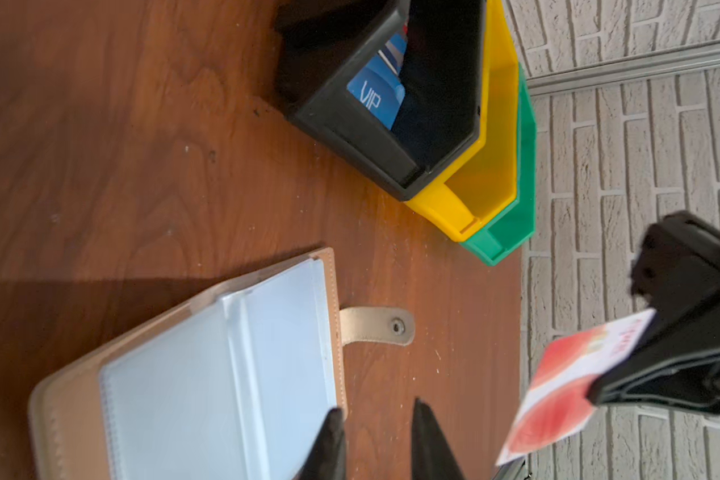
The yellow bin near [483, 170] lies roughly 30.7 cm from the fingertips.
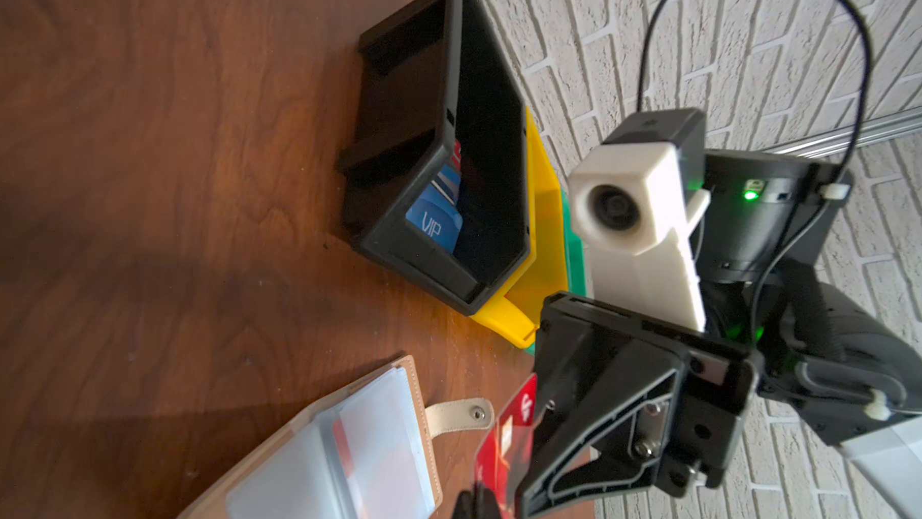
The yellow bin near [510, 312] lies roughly 22.6 cm from the fingertips.
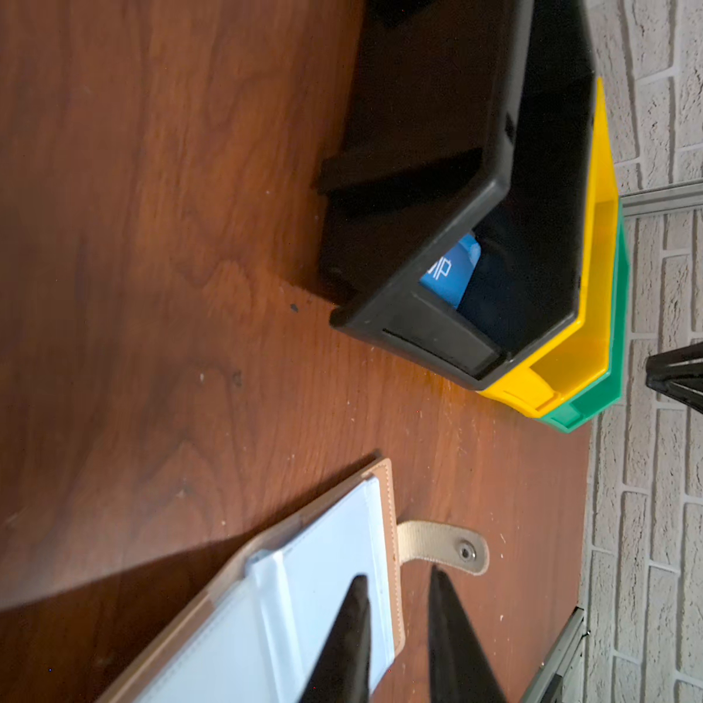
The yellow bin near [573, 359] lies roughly 26.3 cm from the fingertips.
